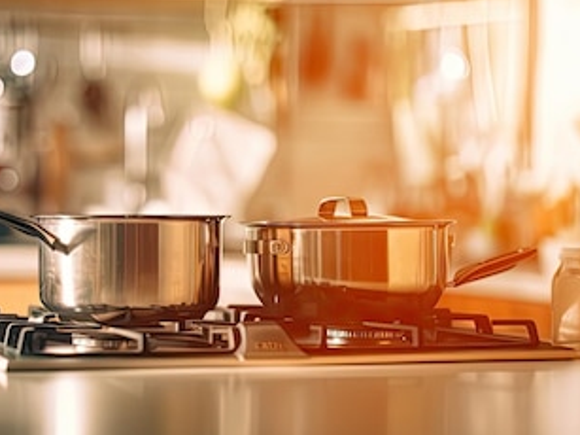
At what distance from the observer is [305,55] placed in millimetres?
4321

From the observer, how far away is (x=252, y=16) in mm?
4243

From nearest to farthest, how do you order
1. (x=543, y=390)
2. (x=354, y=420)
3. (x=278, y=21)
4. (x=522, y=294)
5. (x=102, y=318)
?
(x=354, y=420)
(x=543, y=390)
(x=102, y=318)
(x=522, y=294)
(x=278, y=21)

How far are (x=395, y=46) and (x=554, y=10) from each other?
0.89m

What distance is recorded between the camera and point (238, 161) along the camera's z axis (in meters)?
4.30

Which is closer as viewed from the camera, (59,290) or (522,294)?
(59,290)

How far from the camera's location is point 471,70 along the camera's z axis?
3.98 m

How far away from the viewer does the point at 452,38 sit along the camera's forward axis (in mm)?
4091

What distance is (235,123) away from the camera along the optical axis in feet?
14.2

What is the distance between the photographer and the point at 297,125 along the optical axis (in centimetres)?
435

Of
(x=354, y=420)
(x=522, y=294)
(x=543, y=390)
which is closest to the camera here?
(x=354, y=420)

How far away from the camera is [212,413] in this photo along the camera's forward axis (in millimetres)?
1220

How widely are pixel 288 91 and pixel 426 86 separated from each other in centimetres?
36

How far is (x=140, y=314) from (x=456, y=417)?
1.70 ft

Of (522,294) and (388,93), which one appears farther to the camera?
(388,93)

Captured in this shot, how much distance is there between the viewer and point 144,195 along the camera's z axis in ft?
14.1

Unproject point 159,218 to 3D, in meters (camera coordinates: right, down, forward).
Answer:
(-0.13, 0.00, 1.65)

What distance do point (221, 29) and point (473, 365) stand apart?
278 centimetres

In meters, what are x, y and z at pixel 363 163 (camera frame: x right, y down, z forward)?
(0.20, -0.15, 4.42)

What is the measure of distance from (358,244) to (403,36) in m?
2.69

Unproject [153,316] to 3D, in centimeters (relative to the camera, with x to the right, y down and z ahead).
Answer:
(-14, 10, 167)

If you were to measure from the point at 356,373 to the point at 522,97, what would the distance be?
2.26 meters
